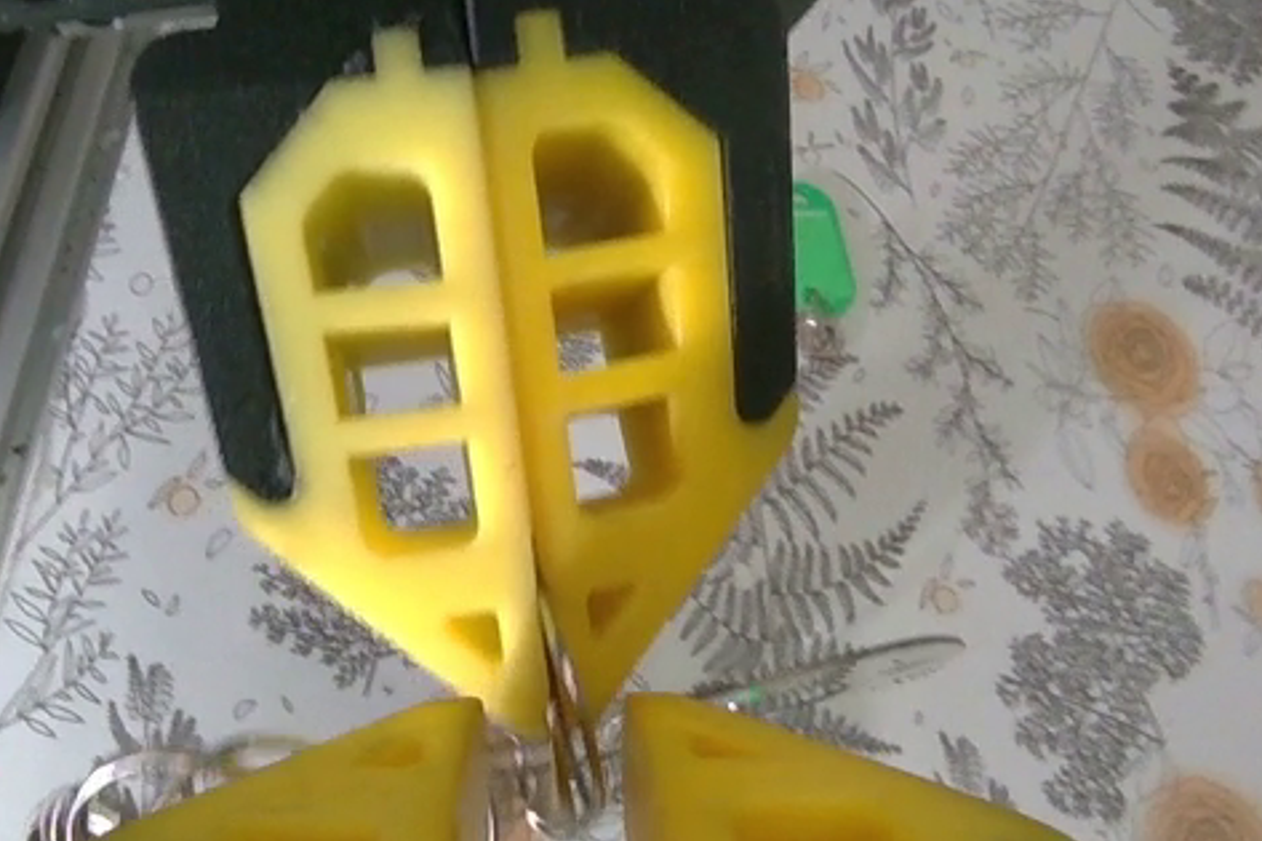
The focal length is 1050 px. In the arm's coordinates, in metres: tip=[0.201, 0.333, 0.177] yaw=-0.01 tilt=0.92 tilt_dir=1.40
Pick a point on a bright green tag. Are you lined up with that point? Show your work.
Bright green tag: pixel (823, 262)
Where the gripper would land, going straight down: (555, 747)
Error right in the image ≈ 0.121 m
Error up in the image ≈ 0.156 m
Image right, in the arm's axes = (cos(yaw), sin(yaw)) = (cos(-0.01), sin(-0.01)) = (1.000, -0.010)
Image up, in the arm's axes = (-sin(yaw), cos(yaw)) = (0.010, 1.000)
Move = error right · image right + error up · image up = 0.121 · (1.000, -0.010) + 0.156 · (0.010, 1.000) = (0.123, 0.155) m
New position = tip + move = (0.201, 0.333) + (0.123, 0.155) = (0.324, 0.488) m
Distance to move = √(0.123² + 0.155²) = 0.198 m
Lined up (within 0.02 m)? 0.198 ≥ 0.02, so no
